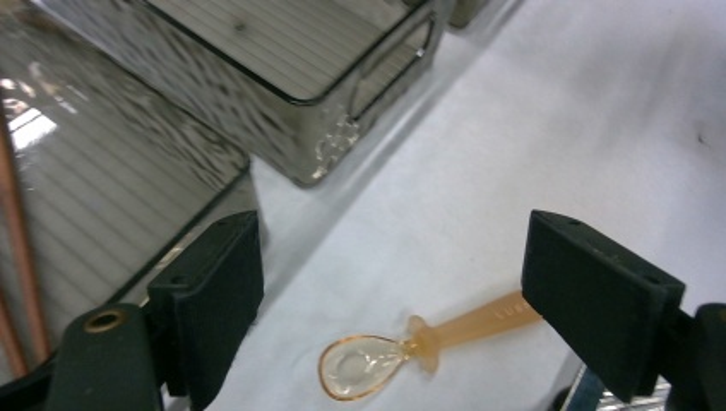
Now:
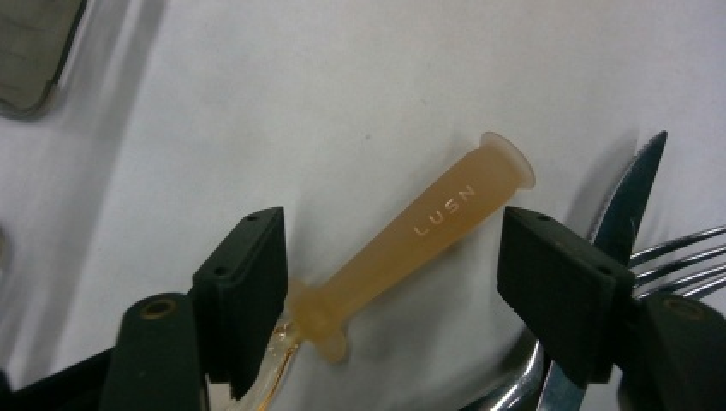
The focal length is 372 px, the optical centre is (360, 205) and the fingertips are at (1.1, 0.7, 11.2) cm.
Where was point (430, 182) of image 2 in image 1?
[503, 294]
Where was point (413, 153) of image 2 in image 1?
[495, 277]
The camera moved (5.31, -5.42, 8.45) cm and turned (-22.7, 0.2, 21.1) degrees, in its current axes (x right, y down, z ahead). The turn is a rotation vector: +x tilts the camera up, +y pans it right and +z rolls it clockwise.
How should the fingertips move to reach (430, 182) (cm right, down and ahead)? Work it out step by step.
Same point in image 1: (503, 294)
Lens distortion: small
Without the rotation = (503, 294) rotated by (22.7, -0.2, -21.1) degrees = (499, 90)
Shift in y = 90 - 182 = -92 px
Pixels from centre = 90 - 205 = -115 px
Depth = (focal length * move down - pixels from centre * move ahead) / shift = (372 * (-5.42) - (-115) * 8.45) / (-92) = (-2016.24 - (-971.75)) / (-92) = -1044.49 / (-92) = 11.4 cm
Right of the camera = (x - centre x) * depth / focal length = (430 - 360) * 11.4 / 372 = 2.1 cm
Down from the camera = (y - centre y) * depth / focal length = (182 - 205) * 11.4 / 372 = -0.7 cm
Offset = (right, down, depth) - fingertips = (2.1, -0.7, 11.4) - (1.1, 0.7, 11.2) = (1.0, -1.4, 0.2) cm
Would the fingertips close on that exact spot? maybe
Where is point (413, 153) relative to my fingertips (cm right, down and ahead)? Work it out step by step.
Same point in image 1: (495, 277)
Lens distortion: small
Without the rotation = (495, 277) rotated by (22.7, -0.2, -21.1) degrees = (487, 76)
Shift in y = 76 - 153 = -77 px
Pixels from centre = 76 - 205 = -129 px
Depth = (focal length * move down - pixels from centre * move ahead) / shift = (372 * (-5.42) - (-129) * 8.45) / (-77) = (-2016.24 - (-1090.05)) / (-77) = -926.19 / (-77) = 12.0 cm
Right of the camera = (x - centre x) * depth / focal length = (413 - 360) * 12.0 / 372 = 1.7 cm
Down from the camera = (y - centre y) * depth / focal length = (153 - 205) * 12.0 / 372 = -1.7 cm
Offset = (right, down, depth) - fingertips = (1.7, -1.7, 12.0) - (1.1, 0.7, 11.2) = (0.6, -2.4, 0.8) cm
Would the fingertips close on that exact spot? no
